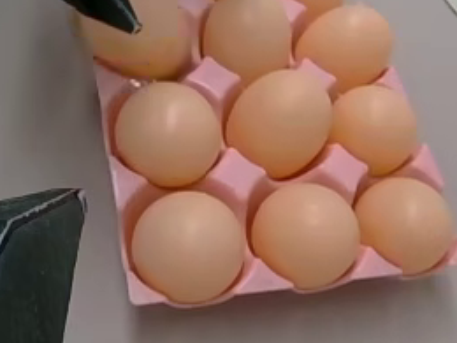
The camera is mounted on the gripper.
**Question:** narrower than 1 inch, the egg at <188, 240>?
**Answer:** no

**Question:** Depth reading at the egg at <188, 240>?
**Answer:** Around 9.0 inches.

